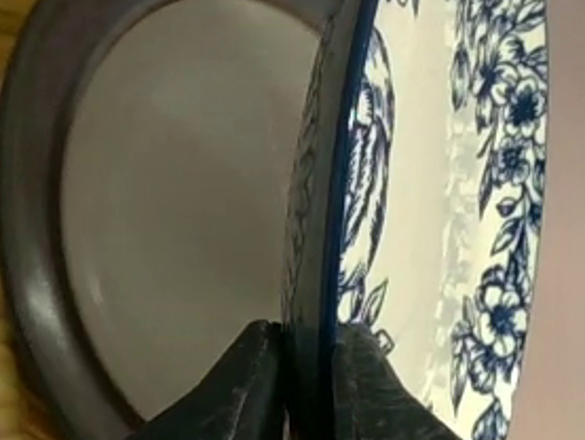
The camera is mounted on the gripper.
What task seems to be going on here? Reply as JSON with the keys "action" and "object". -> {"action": "holding by the rim", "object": "blue and white floral dish"}
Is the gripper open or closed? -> The gripper looks closed on the rim of the blue and white floral dish.
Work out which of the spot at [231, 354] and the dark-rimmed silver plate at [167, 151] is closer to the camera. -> The spot at [231, 354]
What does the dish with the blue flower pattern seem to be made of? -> Glazed ceramic or porcelain
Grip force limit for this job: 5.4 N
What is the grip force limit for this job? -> The grip force limit is 5.4 N.
